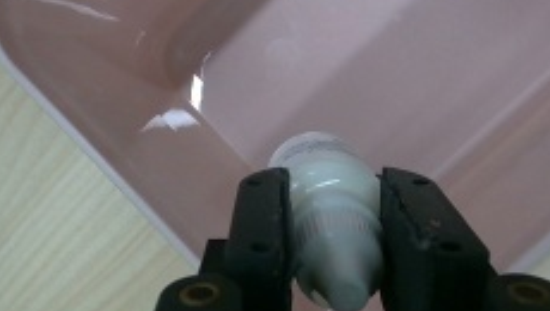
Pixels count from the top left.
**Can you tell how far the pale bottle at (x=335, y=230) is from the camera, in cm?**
9.4

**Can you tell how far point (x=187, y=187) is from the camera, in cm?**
17.5

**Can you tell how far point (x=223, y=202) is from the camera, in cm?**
19.5

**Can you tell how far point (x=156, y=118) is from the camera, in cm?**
20.7

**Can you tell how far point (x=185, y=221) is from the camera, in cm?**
15.1

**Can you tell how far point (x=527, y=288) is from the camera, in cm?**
7.0

